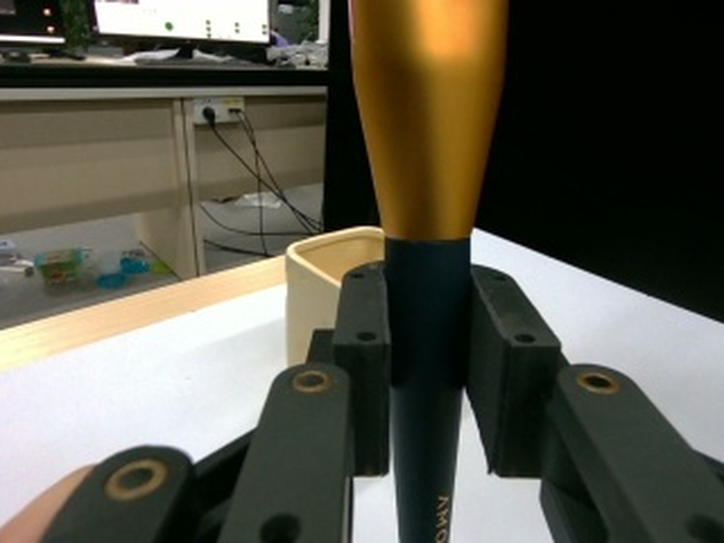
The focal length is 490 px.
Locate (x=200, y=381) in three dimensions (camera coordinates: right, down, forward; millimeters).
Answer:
(-116, 79, 358)

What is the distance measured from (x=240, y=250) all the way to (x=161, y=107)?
698 mm

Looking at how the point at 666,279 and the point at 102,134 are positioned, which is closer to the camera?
the point at 666,279

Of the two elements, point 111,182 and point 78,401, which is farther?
point 111,182

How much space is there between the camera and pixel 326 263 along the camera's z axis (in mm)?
333

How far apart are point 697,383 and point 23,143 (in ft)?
4.88

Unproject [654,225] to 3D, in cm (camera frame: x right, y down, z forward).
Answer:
(61.1, -9.7, 99.2)

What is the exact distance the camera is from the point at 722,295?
0.93 m

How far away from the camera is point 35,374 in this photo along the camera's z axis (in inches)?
13.95

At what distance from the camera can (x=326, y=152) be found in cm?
141.6

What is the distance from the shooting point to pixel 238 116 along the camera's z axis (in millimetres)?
1525

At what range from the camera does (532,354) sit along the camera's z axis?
62 millimetres

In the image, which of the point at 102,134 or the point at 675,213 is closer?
the point at 675,213

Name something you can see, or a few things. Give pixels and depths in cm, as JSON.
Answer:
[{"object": "wall socket", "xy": [211, 109], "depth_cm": 147.6}]

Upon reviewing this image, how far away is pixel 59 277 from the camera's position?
1.70m

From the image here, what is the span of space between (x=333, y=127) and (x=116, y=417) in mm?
1165

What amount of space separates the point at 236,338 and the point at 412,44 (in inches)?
14.58

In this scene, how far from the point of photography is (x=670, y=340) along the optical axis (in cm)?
44.9
